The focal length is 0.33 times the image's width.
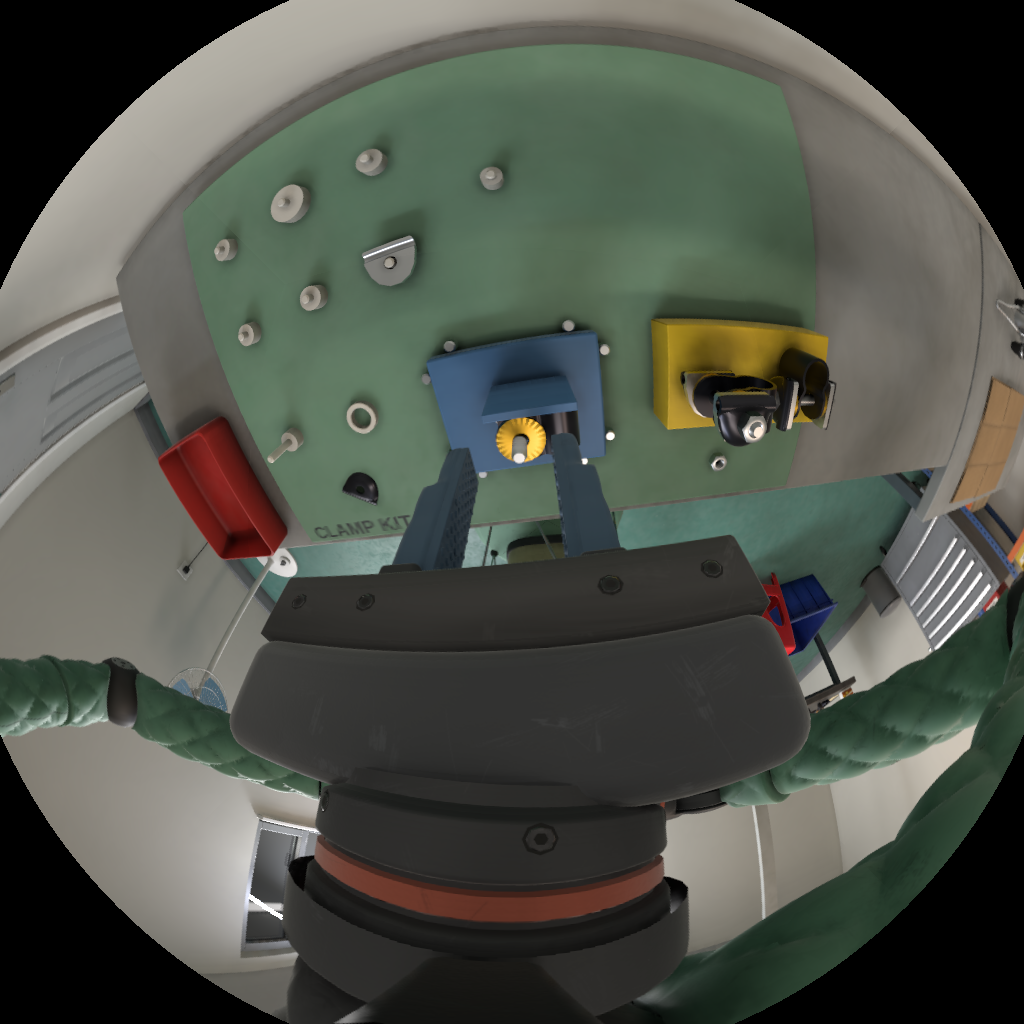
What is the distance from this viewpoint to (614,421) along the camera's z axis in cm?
23.2

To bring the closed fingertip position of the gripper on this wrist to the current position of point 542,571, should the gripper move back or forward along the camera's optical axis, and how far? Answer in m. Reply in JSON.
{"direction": "back", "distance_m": 0.086}

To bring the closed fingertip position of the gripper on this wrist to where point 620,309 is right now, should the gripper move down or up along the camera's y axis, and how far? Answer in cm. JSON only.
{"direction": "up", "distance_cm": 10.7}

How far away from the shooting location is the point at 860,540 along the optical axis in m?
1.36

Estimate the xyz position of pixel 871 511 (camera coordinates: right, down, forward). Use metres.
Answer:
(2.211, -0.003, 1.215)

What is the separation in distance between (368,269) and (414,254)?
0.03m

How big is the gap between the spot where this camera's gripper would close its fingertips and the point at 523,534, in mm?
953

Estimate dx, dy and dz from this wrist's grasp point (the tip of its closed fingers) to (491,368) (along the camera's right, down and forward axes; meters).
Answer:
(-0.013, -0.067, 0.048)

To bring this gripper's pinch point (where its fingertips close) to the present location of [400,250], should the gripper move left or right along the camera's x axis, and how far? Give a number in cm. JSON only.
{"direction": "left", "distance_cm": 6.7}

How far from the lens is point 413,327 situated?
19.4 cm

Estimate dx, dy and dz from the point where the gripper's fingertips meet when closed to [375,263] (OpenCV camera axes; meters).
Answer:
(-0.084, -0.128, 0.004)

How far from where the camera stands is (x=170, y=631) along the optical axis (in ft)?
3.38

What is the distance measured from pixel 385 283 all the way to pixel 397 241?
28mm

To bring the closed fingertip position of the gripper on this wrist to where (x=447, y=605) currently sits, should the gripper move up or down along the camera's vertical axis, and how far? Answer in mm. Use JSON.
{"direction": "down", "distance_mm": 42}

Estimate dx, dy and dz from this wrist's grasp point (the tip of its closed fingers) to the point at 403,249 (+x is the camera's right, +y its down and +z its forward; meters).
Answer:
(-0.065, -0.132, -0.001)

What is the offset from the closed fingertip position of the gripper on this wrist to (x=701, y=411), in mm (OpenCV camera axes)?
(110, -35, 19)

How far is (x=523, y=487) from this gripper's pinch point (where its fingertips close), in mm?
121

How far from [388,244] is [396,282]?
2.6cm

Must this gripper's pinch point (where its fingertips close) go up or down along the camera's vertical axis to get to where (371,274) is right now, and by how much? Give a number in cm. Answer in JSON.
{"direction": "up", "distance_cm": 12.3}

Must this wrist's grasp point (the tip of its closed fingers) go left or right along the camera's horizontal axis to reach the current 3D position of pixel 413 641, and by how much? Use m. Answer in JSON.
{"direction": "left", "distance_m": 0.019}
